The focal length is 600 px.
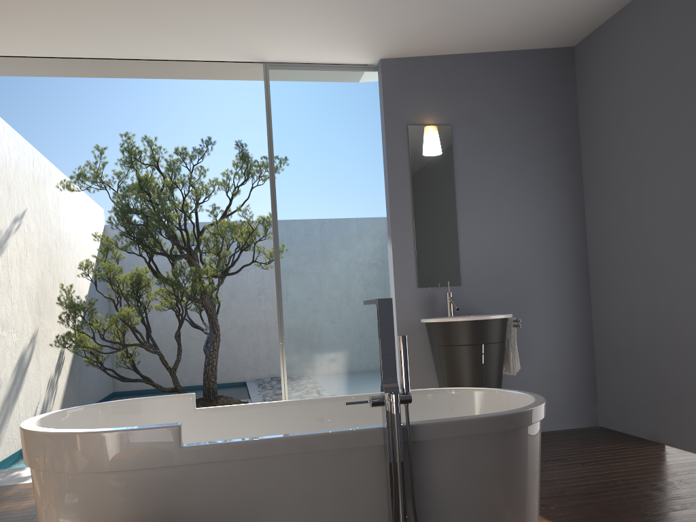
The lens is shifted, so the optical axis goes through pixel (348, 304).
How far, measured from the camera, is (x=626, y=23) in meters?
4.35

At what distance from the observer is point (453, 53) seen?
15.6ft

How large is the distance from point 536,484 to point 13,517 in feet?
9.46

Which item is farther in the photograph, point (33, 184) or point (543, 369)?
point (33, 184)

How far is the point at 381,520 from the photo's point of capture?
6.99ft

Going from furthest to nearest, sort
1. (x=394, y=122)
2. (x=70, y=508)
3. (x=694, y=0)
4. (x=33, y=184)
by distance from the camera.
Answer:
(x=33, y=184) → (x=394, y=122) → (x=694, y=0) → (x=70, y=508)

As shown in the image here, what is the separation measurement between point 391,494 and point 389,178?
10.1ft

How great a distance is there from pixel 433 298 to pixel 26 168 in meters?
4.35

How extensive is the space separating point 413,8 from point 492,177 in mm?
1471

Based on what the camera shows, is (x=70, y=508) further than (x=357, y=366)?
No

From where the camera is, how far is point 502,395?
2829 millimetres

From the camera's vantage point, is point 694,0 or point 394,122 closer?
point 694,0

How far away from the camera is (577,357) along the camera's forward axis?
16.1 ft

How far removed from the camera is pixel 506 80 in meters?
4.86

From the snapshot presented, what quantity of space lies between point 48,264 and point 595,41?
19.1 feet

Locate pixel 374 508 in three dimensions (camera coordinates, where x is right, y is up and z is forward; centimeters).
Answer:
(9, -72, 212)

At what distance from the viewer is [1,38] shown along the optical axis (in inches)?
156

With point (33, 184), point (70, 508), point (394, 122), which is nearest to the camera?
point (70, 508)

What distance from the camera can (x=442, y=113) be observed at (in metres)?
4.75

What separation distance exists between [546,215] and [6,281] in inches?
185

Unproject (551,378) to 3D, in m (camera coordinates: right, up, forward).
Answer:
(1.65, -0.60, 4.87)

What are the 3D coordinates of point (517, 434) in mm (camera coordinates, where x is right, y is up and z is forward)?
(640, -491, 2269)

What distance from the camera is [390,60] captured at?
15.3 ft
